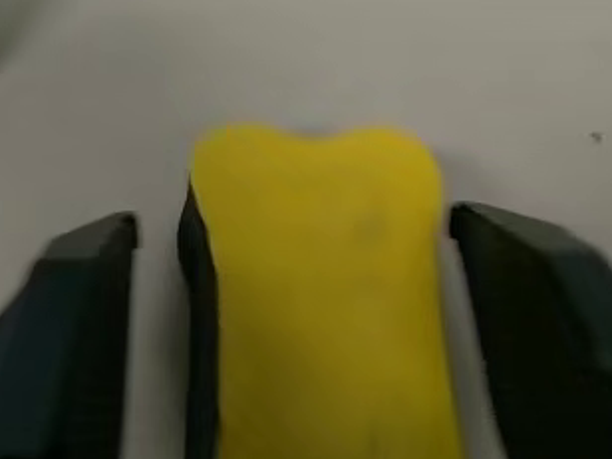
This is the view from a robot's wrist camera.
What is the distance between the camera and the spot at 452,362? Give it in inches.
About 4.7 in.
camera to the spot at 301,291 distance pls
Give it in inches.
I'd say 3.8 in.
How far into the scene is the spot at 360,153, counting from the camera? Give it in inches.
Around 4.2 in.
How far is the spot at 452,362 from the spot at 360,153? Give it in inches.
About 1.4 in apart.
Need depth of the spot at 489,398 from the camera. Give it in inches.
Close to 3.8 in.
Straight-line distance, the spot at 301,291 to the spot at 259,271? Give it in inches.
The distance is about 0.2 in.
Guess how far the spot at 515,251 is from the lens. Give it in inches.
Approximately 3.5 in.
